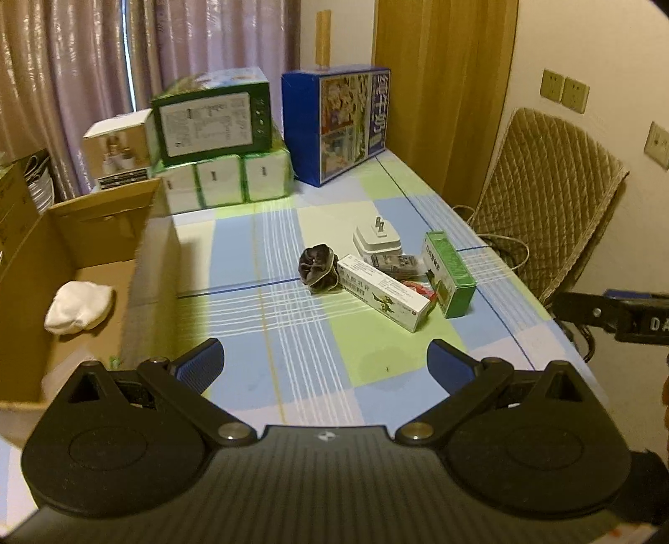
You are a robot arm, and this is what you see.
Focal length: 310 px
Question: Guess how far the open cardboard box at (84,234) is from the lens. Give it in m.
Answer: 0.382 metres from the camera.

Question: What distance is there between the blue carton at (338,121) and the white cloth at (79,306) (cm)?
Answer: Best guess: 55.2 centimetres.

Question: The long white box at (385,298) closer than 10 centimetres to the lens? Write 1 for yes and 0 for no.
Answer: 0

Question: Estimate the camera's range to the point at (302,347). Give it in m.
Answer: That's 0.346 metres.

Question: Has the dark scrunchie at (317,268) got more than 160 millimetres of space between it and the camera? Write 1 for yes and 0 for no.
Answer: 1

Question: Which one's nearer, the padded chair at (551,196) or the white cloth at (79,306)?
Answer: Going with the white cloth.

